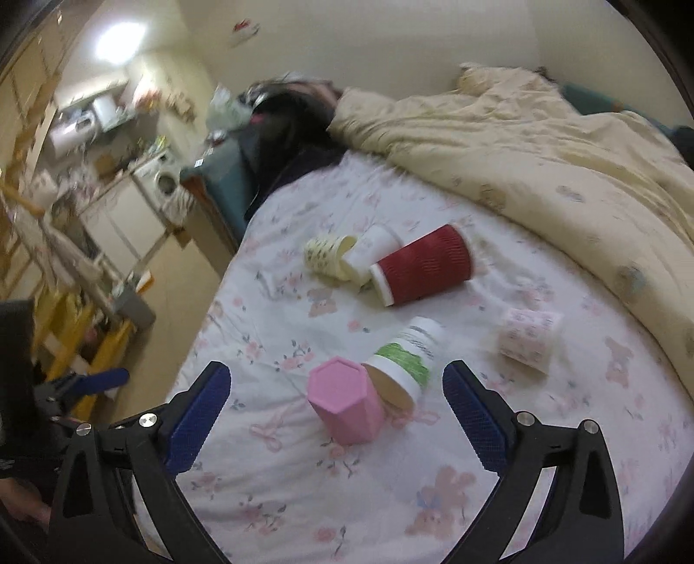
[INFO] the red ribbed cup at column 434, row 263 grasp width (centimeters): 7.3
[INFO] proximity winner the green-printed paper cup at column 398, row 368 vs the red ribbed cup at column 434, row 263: green-printed paper cup
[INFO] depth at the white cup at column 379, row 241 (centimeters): 37.3
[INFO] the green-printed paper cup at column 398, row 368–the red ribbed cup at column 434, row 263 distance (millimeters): 152
